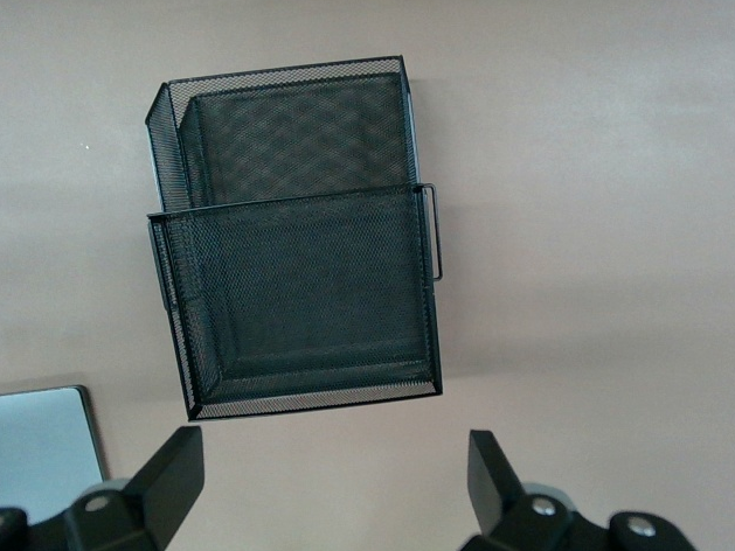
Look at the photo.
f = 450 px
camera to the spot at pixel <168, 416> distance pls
Around 596 mm.
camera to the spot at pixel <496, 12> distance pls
Around 515 mm.
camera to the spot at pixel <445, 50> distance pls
Around 521 mm.
